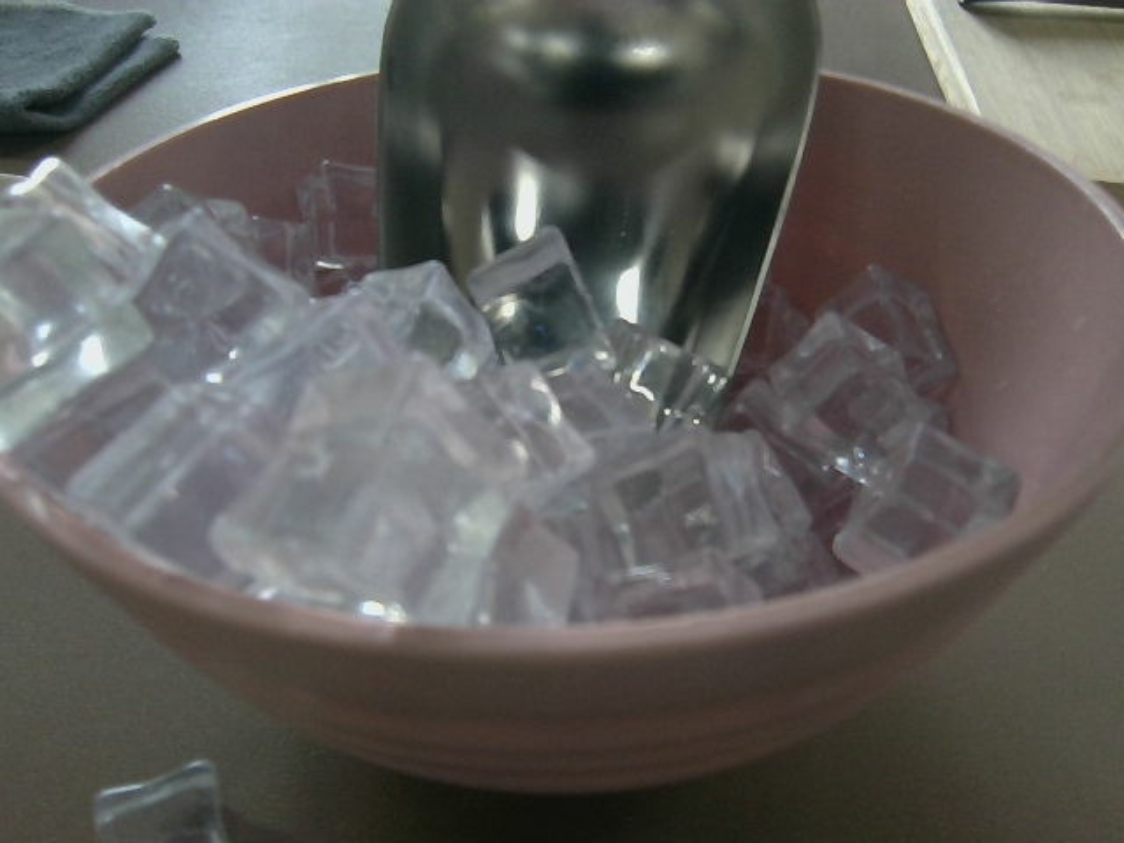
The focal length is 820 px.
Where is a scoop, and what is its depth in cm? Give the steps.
Location: (638, 127)
Opposite edges: (381, 185), (789, 185)
Span in pixels = 789 − 381 = 408 px
Actual span ≈ 9.7 cm
Depth = focal length × actual span ÷ span in pixels = 820 × 9.7 ÷ 408 = 19.5 cm
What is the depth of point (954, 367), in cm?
19.1
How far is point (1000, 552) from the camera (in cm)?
9.8
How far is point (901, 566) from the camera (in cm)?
9.4
